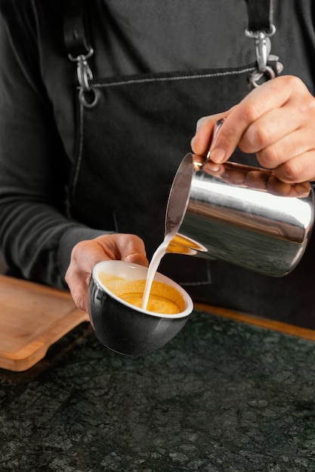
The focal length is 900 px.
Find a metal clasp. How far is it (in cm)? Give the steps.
Pixel: (261, 53)
Edge pixels: (257, 86), (262, 31)
Size in pixels = sqrt((262 - 257)**2 + (86 - 31)**2) = 55 px
Real size ~ 5.6 cm
Depth = focal length * real size / size in pixels = 900 * 5.6 / 55 = 91.6 cm
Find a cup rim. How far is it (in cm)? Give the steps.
Pixel: (156, 278)
Edge pixels: (93, 268), (193, 309)
Size in pixels = sqrt((193 - 93)**2 + (309 - 268)**2) = 108 px
Real size ~ 9.2 cm
Depth = focal length * real size / size in pixels = 900 * 9.2 / 108 = 76.7 cm
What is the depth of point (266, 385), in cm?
81.7
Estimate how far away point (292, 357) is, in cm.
86.7
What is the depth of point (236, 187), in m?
0.72
